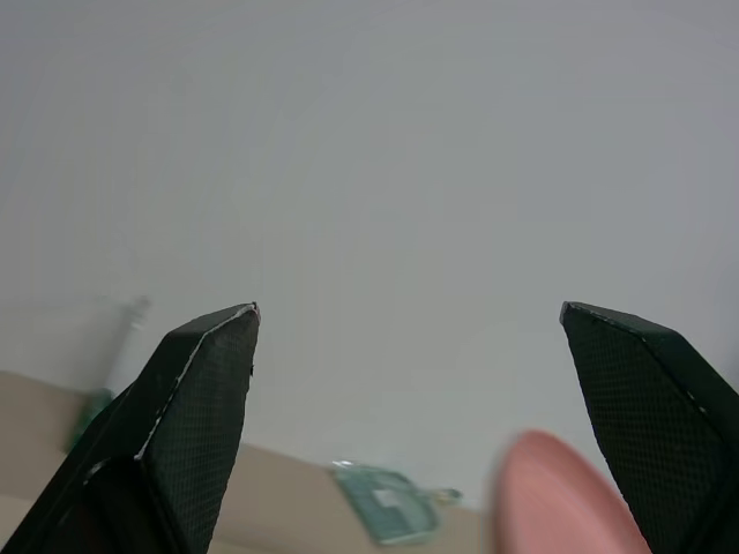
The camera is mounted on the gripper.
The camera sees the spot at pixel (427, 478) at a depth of 80.8 cm.
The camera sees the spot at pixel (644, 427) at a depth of 7.2 cm.
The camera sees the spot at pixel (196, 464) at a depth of 6.7 cm.
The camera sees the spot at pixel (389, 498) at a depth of 75.9 cm.
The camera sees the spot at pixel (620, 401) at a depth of 7.9 cm.
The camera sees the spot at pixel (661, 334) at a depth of 7.5 cm.
